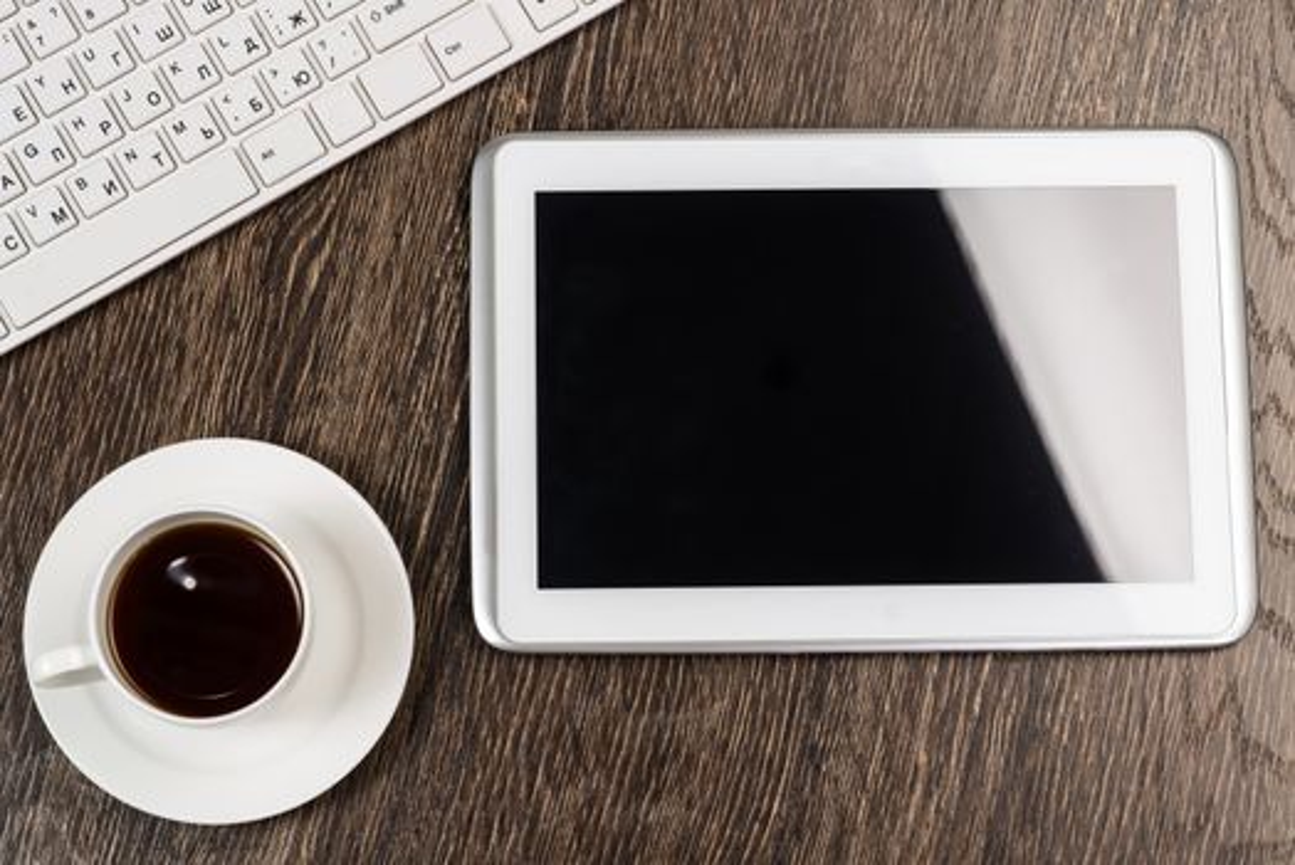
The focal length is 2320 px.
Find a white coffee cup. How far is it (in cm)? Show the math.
Position in the image: (100, 633)
Edge pixels: (33, 680), (292, 557)
Size in pixels = sqrt((292 - 33)^2 + (680 - 557)^2) = 287 px
Real size ≈ 9.0 cm
Depth = focal length * real size / size in pixels = 2320 * 9.0 / 287 = 72.8 cm
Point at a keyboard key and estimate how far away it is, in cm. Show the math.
Position in the image: (399, 80)
Edge pixels: (369, 95), (431, 65)
Size in pixels = sqrt((431 - 369)^2 + (95 - 65)^2) = 69 px
Real size ≈ 2.3 cm
Depth = focal length * real size / size in pixels = 2320 * 2.3 / 69 = 77.3 cm
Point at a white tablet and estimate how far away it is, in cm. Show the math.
Position in the image: (858, 391)
Edge pixels: (473, 391), (1244, 391)
Size in pixels = 1244 - 473 = 771 px
Real size ≈ 25.5 cm
Depth = focal length * real size / size in pixels = 2320 * 25.5 / 771 = 76.7 cm
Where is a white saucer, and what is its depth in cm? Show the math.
Position in the image: (324, 678)
Edge pixels: (156, 811), (310, 460)
Size in pixels = sqrt((310 - 156)^2 + (811 - 460)^2) = 383 px
Real size ≈ 12.5 cm
Depth = focal length * real size / size in pixels = 2320 * 12.5 / 383 = 75.7 cm
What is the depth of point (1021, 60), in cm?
79.5
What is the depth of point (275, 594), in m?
0.749
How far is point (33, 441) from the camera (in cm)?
77.8
